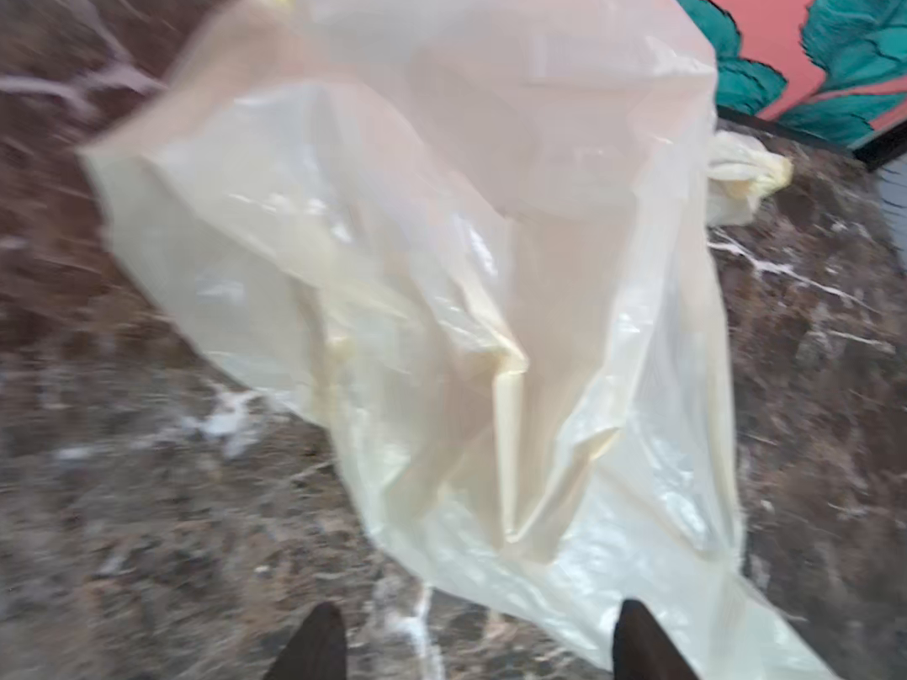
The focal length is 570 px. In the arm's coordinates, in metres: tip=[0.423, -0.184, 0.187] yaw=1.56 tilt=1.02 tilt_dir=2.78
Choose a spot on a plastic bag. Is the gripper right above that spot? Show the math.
Plastic bag: pixel (533, 443)
Going straight down, the gripper lands at: (271, 620)
Error right in the picture ≈ 0.062 m
Error up in the picture ≈ 0.053 m
Picture right, in the arm's axes = (cos(yaw), sin(yaw)) = (cos(1.56), sin(1.56)) = (0.011, 1.000)
Picture up, in the arm's axes = (-sin(yaw), cos(yaw)) = (-1.000, 0.011)
Move = error right × picture right + error up × picture up = 0.062 × (0.011, 1.000) + 0.053 × (-1.000, 0.011) = (-0.052, 0.063) m
New position = tip + move = (0.423, -0.184) + (-0.052, 0.063) = (0.371, -0.121) m
Length of the move = √((-0.052)² + 0.063²) = 0.082 m
Lined up (within 0.02 m)? 0.082 ≥ 0.02, so no
